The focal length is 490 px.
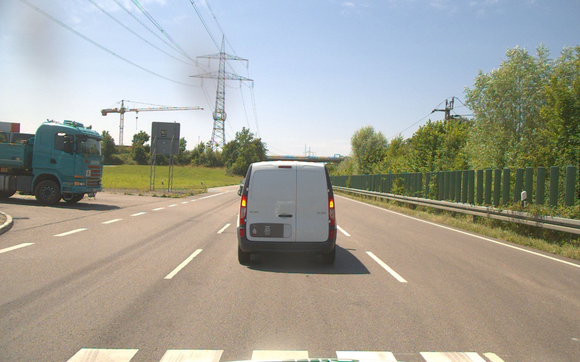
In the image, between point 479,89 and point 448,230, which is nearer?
point 448,230

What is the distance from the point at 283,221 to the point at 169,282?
2.16 meters

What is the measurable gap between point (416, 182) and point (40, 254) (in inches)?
768

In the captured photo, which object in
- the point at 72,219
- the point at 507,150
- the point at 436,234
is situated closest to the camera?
the point at 436,234

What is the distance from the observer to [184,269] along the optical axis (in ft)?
26.3

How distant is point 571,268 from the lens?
28.8 ft

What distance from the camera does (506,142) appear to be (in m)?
21.1

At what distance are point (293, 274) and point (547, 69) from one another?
17.8 meters

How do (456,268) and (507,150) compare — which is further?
(507,150)

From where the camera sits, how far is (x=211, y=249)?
404 inches

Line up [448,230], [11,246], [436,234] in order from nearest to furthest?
[11,246] → [436,234] → [448,230]

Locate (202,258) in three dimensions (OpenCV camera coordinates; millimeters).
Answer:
(-1713, 1426, 9072)

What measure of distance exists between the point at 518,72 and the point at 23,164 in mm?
21011

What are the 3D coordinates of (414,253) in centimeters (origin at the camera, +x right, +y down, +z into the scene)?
(249, 149, 1015)

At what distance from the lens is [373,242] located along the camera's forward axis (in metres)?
11.9

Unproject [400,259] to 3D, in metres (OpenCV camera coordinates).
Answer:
(2.02, 1.49, 9.31)

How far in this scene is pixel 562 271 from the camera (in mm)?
8464

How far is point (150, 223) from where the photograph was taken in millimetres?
15427

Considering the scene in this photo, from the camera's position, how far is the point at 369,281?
725cm

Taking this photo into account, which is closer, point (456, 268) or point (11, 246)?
point (456, 268)

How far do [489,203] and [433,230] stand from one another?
2205 millimetres

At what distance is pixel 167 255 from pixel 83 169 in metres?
13.4

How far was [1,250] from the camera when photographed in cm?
986
